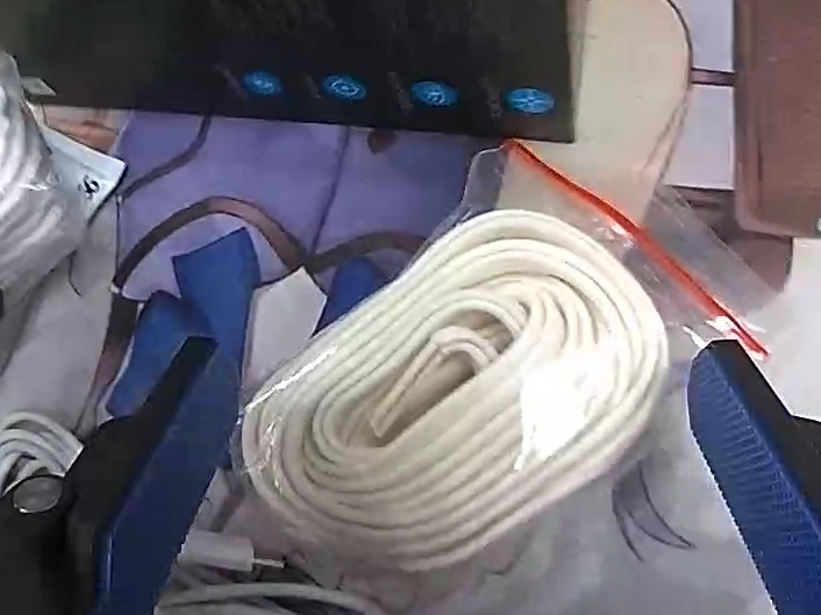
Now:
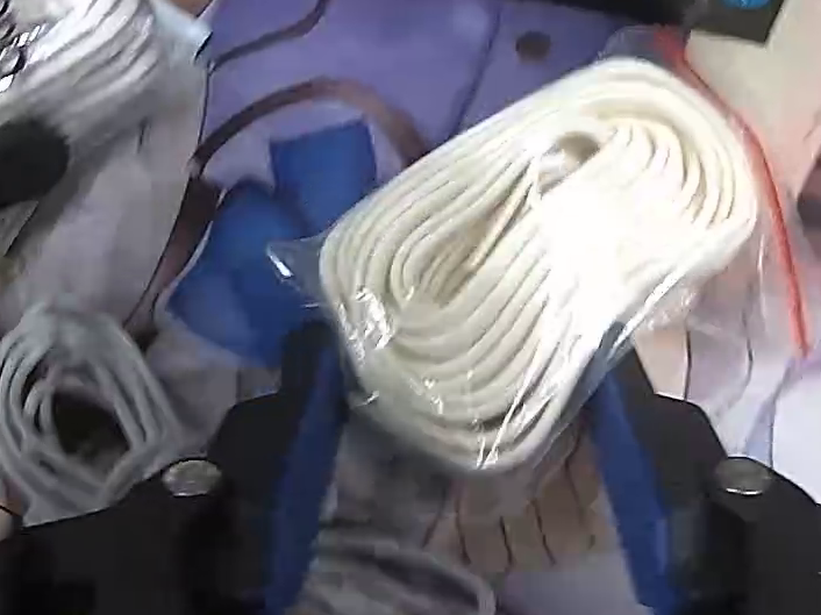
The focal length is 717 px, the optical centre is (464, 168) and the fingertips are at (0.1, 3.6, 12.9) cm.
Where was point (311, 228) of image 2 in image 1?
[211, 325]
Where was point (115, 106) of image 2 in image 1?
[38, 252]
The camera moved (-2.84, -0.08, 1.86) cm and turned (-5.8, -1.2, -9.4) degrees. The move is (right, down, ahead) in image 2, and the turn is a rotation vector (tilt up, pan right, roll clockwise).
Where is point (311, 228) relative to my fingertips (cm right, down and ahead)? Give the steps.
Match in image 1: (211, 325)
Lens distortion: too large to triangulate
Depth by eye: about 14.3 cm
Right of the camera = (x - centre x) * depth / focal length = (311 - 464) * 14.3 / 717 = -3.1 cm
Down from the camera = (y - centre y) * depth / focal length = (228 - 168) * 14.3 / 717 = 1.2 cm
Offset = (right, down, depth) - fingertips = (-3.1, 1.2, 14.3) - (0.1, 3.6, 12.9) = (-3.2, -2.4, 1.4) cm
Between the fingers? no
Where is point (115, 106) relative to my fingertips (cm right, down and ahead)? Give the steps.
Match in image 1: (38, 252)
Lens distortion: too large to triangulate
Depth by eye: about 12.7 cm
Right of the camera: about -6.8 cm
Down from the camera: about -1.2 cm
Offset = (right, down, depth) - fingertips = (-6.8, -1.2, 12.7) - (0.1, 3.6, 12.9) = (-6.9, -4.8, -0.2) cm
Between the fingers? no
